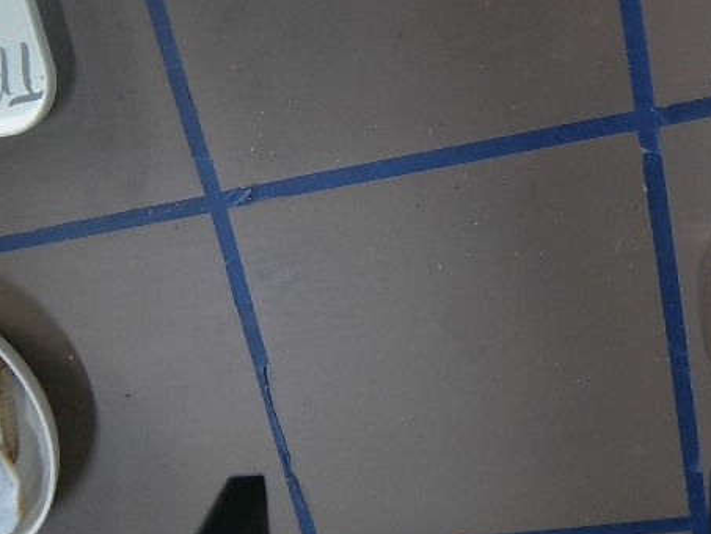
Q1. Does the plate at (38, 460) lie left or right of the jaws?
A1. Easy: left.

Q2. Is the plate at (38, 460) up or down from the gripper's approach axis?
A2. You'd move down.

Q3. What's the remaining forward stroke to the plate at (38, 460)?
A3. About 296mm along the axis.

